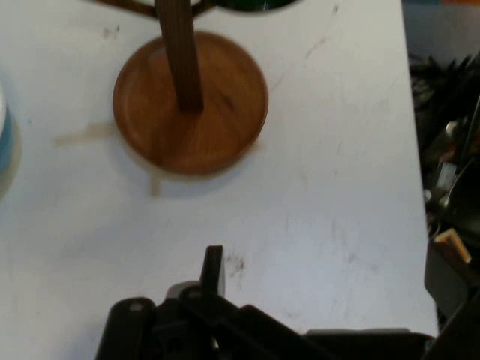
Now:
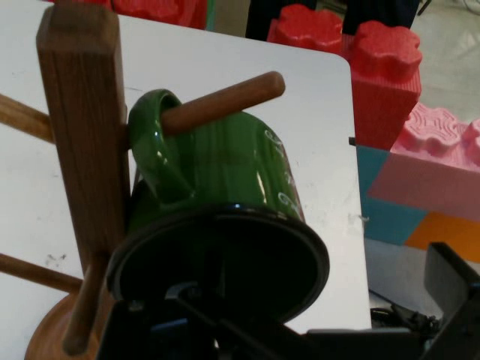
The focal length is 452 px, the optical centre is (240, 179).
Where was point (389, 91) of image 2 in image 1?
out of view
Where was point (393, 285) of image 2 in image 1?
[432, 44]
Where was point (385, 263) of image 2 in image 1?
[424, 24]
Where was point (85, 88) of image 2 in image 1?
out of view
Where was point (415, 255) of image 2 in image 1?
[455, 10]
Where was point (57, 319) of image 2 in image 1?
[130, 75]
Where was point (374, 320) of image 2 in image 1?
[413, 76]
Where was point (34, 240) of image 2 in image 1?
[88, 19]
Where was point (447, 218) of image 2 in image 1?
out of view
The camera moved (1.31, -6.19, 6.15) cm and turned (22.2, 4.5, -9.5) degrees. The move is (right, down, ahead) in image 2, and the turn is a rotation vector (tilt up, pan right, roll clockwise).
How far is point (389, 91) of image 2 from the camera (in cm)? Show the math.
Match in image 1: out of view, so can't triangulate
Estimated depth ≈ 78.9 cm
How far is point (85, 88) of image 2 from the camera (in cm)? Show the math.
Match in image 1: out of view, so can't triangulate
Estimated depth ≈ 13.6 cm
